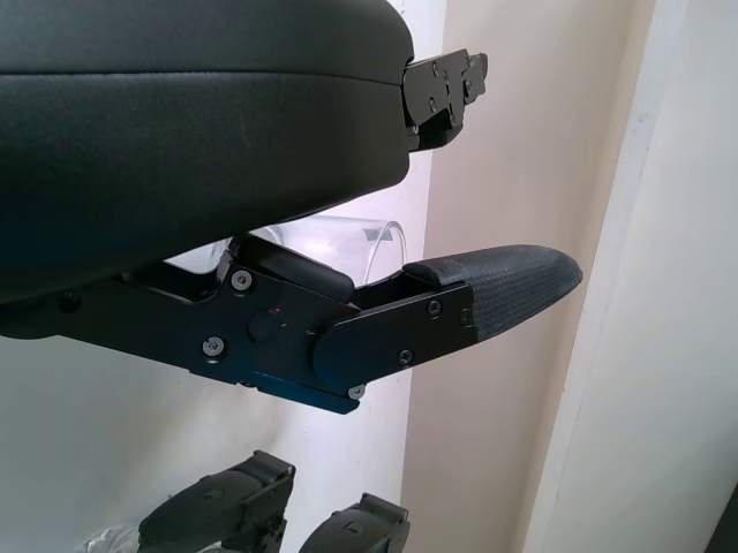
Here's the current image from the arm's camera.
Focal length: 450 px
<question>Is it the point at (564, 131) or the point at (166, 477) that's closer to the camera?</question>
<answer>the point at (166, 477)</answer>
<question>Depth estimate for the point at (459, 146), please.</question>
<answer>about 21 inches</answer>
<question>Given 10 inches, is the point at (459, 485) nearer the camera than that? Yes or no?</question>
<answer>no</answer>
<question>how far away is the point at (477, 153) from the camera in this shot</question>
<answer>about 21 inches</answer>
<question>What is the distance between the camera and the point at (630, 285)?</question>
<answer>about 21 inches</answer>
<question>what's the real distance the point at (564, 131) to the point at (630, 285)</question>
<answer>about 8 inches</answer>
